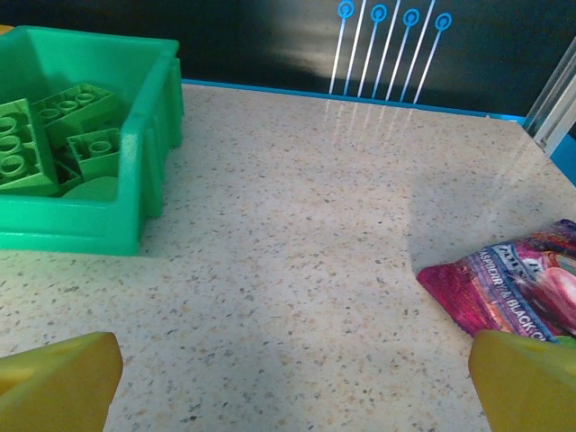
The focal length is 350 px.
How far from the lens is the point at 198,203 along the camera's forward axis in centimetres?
26.2

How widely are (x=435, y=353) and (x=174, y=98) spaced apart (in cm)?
24.8

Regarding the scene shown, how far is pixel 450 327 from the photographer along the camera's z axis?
20.8 centimetres

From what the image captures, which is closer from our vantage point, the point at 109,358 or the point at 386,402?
the point at 109,358

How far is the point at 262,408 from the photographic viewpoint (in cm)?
16.6

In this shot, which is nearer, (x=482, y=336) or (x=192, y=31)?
(x=482, y=336)

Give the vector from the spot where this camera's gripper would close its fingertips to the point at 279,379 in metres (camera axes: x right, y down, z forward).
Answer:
(-0.006, 0.046, 0.083)

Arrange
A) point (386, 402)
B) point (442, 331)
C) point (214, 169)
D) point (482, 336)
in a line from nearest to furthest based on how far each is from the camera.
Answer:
point (482, 336)
point (386, 402)
point (442, 331)
point (214, 169)

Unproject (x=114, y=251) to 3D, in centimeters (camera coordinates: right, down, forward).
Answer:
(-9.4, 1.7, 18.9)

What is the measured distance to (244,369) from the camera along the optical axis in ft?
0.583

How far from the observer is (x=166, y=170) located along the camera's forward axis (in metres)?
0.286

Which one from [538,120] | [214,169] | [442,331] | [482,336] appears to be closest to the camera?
[482,336]

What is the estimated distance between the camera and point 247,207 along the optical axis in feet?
0.868

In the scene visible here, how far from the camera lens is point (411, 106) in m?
0.445

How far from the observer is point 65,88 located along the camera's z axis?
29.0 centimetres

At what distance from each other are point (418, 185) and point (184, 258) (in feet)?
0.673

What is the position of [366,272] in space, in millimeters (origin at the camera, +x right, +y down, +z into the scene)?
(51, 35, 232)

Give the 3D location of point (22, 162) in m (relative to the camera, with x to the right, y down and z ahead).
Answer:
(-0.155, -0.033, 0.202)

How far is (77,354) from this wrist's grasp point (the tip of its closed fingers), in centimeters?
5.1

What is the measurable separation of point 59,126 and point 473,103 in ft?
1.500

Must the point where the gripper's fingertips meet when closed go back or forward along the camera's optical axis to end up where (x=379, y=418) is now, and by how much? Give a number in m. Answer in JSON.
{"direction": "forward", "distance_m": 0.075}

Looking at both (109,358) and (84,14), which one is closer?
(109,358)

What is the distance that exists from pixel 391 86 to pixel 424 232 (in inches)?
9.79

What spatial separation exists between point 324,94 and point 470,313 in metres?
0.331

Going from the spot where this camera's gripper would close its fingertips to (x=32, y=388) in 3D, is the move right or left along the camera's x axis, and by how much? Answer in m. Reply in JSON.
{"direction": "left", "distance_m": 0.048}

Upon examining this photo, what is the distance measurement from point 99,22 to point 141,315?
0.368 meters

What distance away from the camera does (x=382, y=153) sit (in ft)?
1.112
